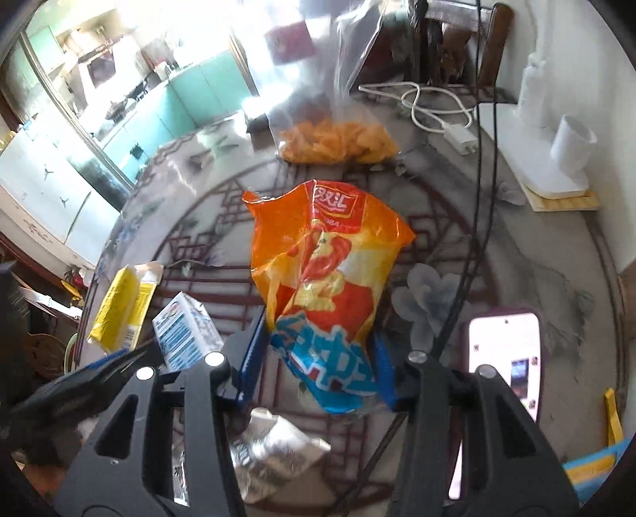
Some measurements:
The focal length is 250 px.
The distance of the silver wrapper at (274, 449) from the phone at (505, 358) is about 18.3 cm.
Between the phone at (505, 358) and the spot at (145, 267), the one closer to the camera is the phone at (505, 358).
Measured point to point, the white charger at (456, 137) and the spot at (336, 355) are 30.6 cm apart.
